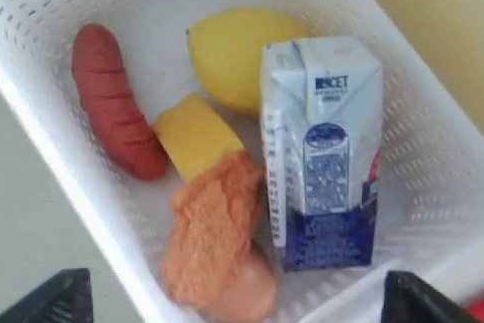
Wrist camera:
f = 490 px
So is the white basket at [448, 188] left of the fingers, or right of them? Right.
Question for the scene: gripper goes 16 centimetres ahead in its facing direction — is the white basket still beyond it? No.
